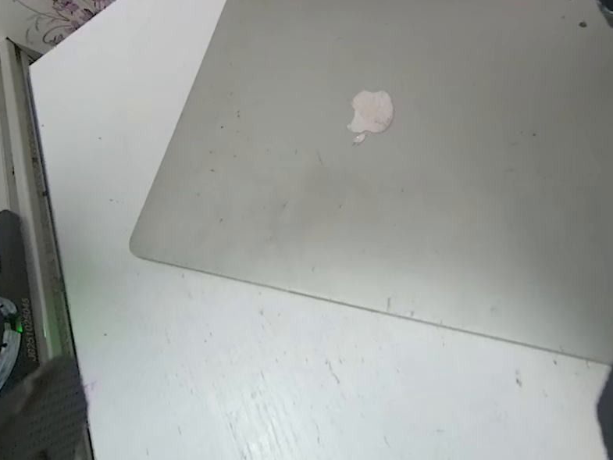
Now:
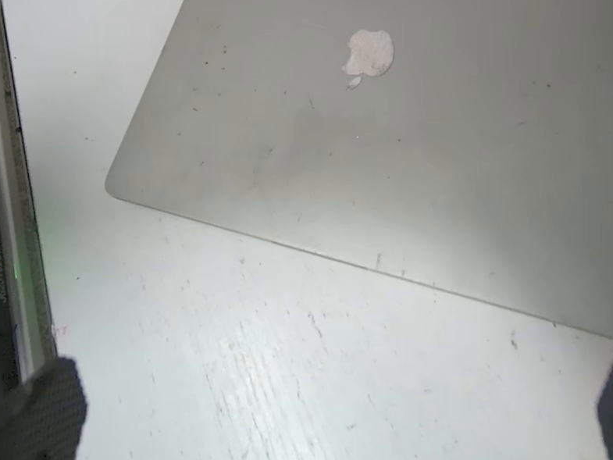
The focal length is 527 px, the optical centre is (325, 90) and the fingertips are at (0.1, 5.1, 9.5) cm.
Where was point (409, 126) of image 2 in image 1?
[411, 178]
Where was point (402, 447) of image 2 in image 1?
out of view
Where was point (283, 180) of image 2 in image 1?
[298, 233]
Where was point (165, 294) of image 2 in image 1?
[189, 346]
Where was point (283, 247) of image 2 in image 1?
[300, 296]
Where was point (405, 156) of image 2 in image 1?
[408, 205]
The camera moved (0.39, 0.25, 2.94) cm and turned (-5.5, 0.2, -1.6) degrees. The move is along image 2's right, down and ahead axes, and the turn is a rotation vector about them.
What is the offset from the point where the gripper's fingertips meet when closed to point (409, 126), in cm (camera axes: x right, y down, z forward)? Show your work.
Match in image 1: (411, 178)
Lens distortion: small
Without the rotation = (411, 178) rotated by (5.5, -0.2, 1.6) degrees = (406, 129)
Disparity in x = 406 − 409 = -3 px, too small to triangulate
Estimated depth ≈ 28.6 cm
Right of the camera ≈ 4.6 cm
Down from the camera ≈ 1.8 cm
From the fingertips = (right, down, depth) − fingertips = (4.6, 1.8, 28.6) − (0.1, 5.1, 9.5) = (4.5, -3.3, 19.1) cm
Between the fingers? no
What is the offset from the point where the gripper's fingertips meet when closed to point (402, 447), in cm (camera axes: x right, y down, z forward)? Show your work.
Match in image 1: out of view, so can't triangulate
Estimated depth ≈ 22.7 cm
Right of the camera ≈ 3.3 cm
Down from the camera ≈ 14.4 cm
From the fingertips = (right, down, depth) − fingertips = (3.3, 14.4, 22.7) − (0.1, 5.1, 9.5) = (3.2, 9.3, 13.2) cm
Between the fingers? no
